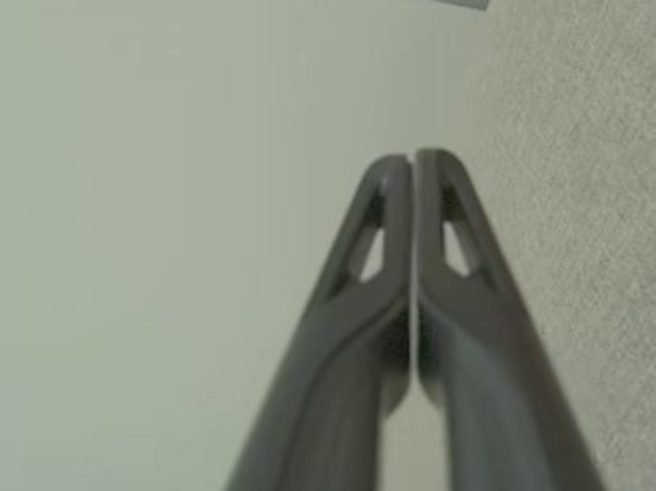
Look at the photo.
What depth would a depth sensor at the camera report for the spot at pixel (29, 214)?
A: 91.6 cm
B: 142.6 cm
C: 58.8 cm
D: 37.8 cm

A

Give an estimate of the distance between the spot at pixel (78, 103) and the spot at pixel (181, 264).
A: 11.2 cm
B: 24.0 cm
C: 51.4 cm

B

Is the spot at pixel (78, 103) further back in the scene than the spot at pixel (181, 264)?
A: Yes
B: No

B

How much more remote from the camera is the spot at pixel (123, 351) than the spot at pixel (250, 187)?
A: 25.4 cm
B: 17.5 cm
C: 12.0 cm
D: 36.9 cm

B

